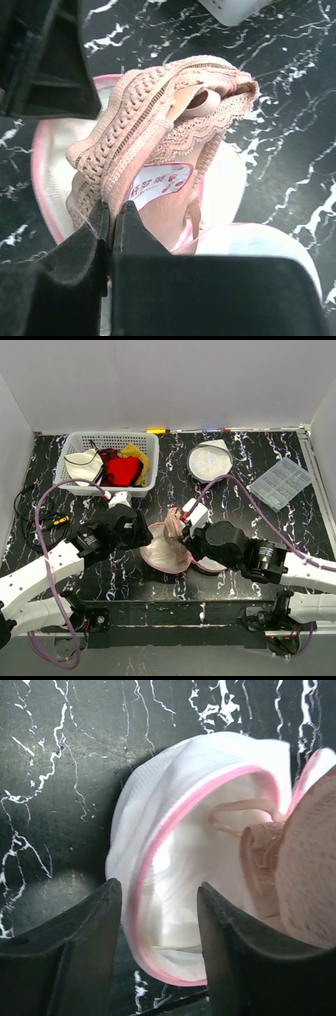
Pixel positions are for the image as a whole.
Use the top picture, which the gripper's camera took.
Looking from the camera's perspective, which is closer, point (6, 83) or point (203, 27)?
point (6, 83)

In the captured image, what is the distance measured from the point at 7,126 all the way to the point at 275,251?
30.9cm

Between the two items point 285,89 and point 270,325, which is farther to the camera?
point 285,89

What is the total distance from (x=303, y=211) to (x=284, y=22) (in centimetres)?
24.0

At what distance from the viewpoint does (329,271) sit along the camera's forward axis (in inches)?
13.86

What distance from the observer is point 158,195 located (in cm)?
16.9

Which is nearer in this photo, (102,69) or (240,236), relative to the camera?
(240,236)

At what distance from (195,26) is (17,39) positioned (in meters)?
0.30

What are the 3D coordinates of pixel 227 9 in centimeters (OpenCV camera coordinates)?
(6.6, -17.9, 37.8)

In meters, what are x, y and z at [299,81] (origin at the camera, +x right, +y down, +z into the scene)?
(0.156, -0.103, 0.409)

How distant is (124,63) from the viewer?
390 mm

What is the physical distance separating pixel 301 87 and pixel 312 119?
0.133 feet

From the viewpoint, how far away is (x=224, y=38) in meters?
0.41

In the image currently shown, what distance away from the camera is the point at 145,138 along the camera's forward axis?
0.406 feet

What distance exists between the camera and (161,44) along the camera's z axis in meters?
0.40

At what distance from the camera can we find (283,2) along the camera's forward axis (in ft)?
1.44

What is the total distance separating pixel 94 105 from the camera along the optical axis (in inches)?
9.13
